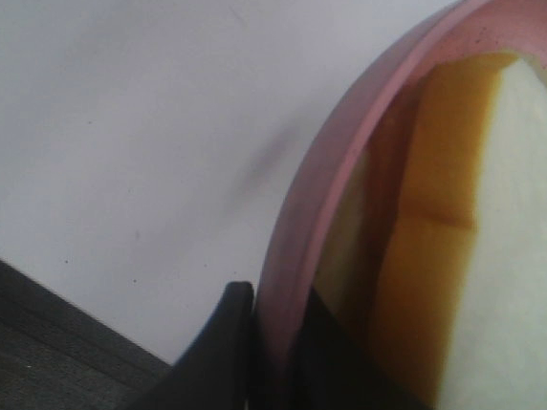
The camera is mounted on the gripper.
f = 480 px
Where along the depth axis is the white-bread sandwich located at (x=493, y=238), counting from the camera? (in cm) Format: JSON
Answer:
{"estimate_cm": 12.4}
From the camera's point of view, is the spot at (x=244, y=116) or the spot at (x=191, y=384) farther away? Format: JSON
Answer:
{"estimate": "spot at (x=244, y=116)"}
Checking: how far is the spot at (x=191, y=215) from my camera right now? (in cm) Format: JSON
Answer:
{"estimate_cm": 25.8}
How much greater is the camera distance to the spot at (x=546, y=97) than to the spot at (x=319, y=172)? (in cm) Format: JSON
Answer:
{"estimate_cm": 2.9}
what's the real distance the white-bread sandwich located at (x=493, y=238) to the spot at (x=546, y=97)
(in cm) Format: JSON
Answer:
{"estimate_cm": 4.3}
